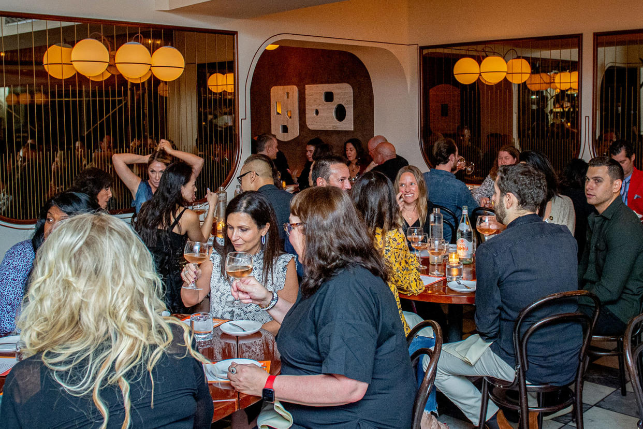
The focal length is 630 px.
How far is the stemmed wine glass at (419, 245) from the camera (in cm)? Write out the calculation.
Edges: (408, 235), (422, 268)
Physical size ≈ 23.0 cm
Size in the image = √((422 − 408)² + (268 − 235)²) = 36 px
Depth = focal length × physical size ÷ size in the image = 630 × 23.0 ÷ 36 = 402.5 cm
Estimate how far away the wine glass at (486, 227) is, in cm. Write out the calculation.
Edges: (483, 214), (483, 241)
Physical size ≈ 15.8 cm
Size in the image = 241 − 214 = 27 px
Depth = focal length × physical size ÷ size in the image = 630 × 15.8 ÷ 27 = 368.7 cm
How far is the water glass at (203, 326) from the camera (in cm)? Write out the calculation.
Edges: (201, 312), (201, 340)
Physical size ≈ 12.1 cm
Size in the image = 340 − 312 = 28 px
Depth = focal length × physical size ÷ size in the image = 630 × 12.1 ÷ 28 = 272.2 cm
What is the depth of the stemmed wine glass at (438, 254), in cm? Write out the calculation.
Edges: (436, 237), (436, 276)
Physical size ≈ 23.5 cm
Size in the image = 276 − 237 = 39 px
Depth = focal length × physical size ÷ size in the image = 630 × 23.5 ÷ 39 = 379.6 cm
